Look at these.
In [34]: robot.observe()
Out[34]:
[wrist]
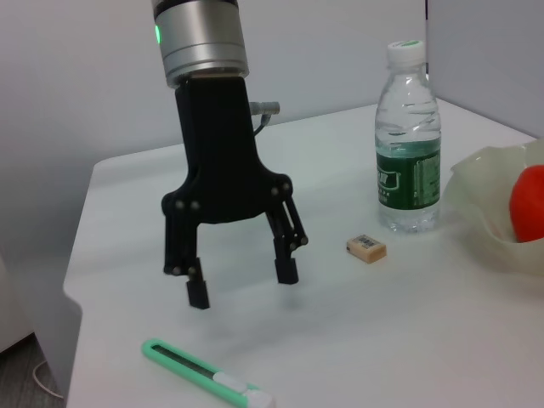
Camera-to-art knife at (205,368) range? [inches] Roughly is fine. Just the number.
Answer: 14
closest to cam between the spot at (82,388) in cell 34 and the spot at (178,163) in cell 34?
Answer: spot at (82,388) in cell 34
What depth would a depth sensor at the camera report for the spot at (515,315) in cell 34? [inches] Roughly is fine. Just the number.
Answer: 15
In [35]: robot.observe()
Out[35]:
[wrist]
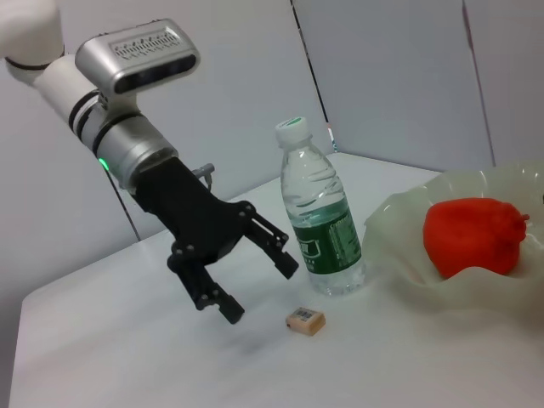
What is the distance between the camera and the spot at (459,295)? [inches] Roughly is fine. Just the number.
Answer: 16
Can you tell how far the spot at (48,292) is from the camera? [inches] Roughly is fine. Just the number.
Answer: 32
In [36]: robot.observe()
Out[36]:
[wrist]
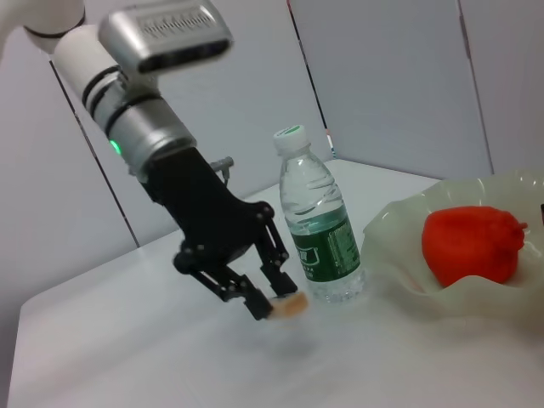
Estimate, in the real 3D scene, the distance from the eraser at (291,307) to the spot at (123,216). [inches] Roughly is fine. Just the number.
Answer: 22
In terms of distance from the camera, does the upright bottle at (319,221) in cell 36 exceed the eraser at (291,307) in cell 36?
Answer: yes
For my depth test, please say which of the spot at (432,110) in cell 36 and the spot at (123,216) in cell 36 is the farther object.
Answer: spot at (123,216) in cell 36
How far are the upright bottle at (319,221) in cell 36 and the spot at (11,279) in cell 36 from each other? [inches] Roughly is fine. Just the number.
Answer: 23
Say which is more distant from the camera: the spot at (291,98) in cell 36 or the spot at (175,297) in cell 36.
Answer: spot at (291,98) in cell 36
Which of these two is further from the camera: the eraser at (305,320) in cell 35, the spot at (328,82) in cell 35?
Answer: spot at (328,82) in cell 35
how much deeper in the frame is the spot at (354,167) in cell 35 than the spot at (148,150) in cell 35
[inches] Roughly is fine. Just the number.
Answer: 18
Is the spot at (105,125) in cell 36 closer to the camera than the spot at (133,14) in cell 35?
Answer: yes
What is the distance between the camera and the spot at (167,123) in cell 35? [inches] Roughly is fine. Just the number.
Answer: 34
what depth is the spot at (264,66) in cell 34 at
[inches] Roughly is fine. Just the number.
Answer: 35
